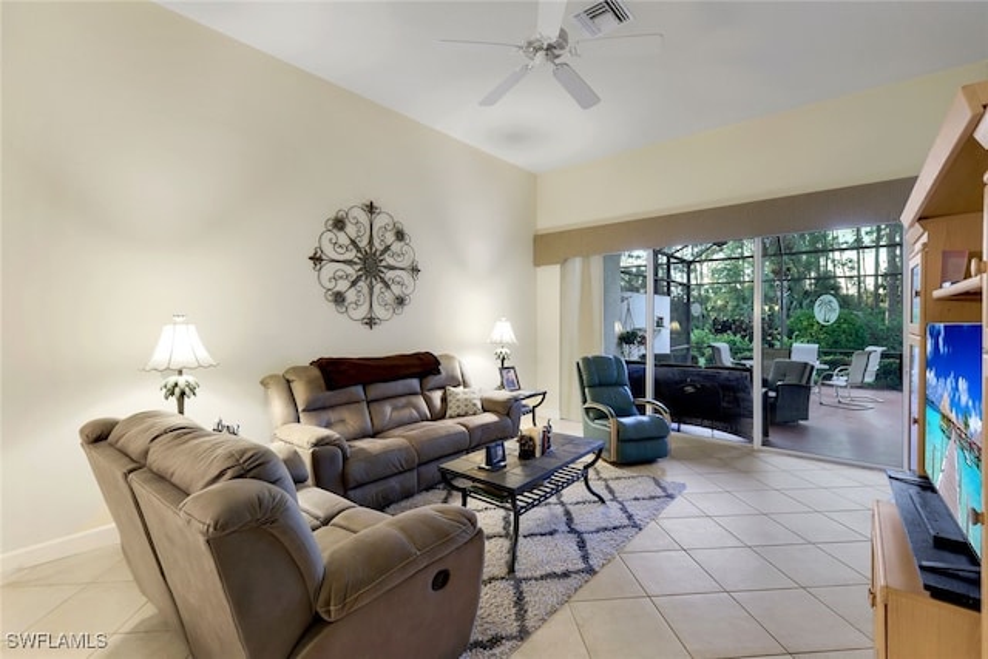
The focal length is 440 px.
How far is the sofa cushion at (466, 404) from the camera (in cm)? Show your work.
Edges: (446, 402), (481, 402)
Real span ≈ 32.8 cm
Apparent span = 481 − 446 = 35 px
Depth = focal length × real span / apparent span = 440 × 32.8 / 35 = 412.3 cm
